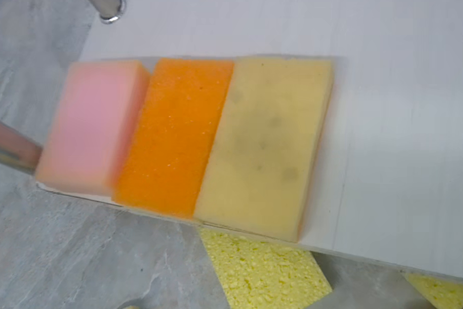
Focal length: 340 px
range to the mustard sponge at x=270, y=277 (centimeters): 27.4
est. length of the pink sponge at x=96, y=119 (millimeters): 103
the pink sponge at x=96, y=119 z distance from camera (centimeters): 27.0
